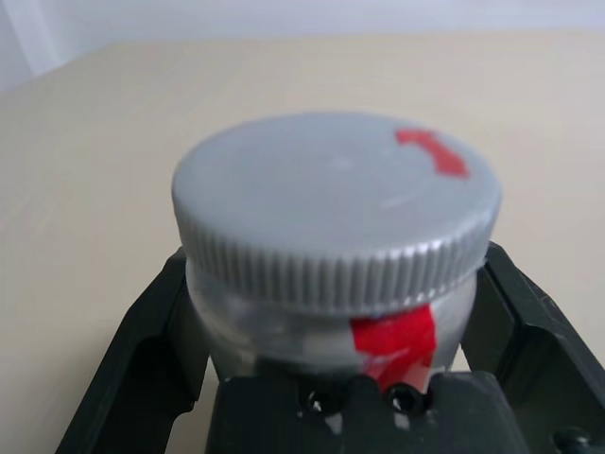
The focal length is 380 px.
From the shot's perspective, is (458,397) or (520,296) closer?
(458,397)

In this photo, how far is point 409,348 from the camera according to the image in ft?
0.224

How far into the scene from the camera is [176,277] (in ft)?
0.306

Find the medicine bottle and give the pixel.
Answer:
(336, 246)

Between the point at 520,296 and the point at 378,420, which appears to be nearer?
the point at 378,420

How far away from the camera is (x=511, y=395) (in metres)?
0.082

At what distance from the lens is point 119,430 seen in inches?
2.62

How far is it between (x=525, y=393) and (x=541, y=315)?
0.018 metres

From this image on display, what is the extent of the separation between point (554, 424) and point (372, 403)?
0.132ft

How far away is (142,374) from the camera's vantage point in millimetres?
77

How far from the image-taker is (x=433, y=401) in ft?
0.193

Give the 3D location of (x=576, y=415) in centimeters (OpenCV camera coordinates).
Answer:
(4.9, 3.4, 6.7)

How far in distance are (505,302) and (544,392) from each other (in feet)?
0.062

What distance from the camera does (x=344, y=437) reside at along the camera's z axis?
5.4cm

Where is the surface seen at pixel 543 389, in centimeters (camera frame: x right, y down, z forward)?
(4.9, 3.3, 7.5)

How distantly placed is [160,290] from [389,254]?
0.058 metres

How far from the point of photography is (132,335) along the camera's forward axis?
0.254 ft
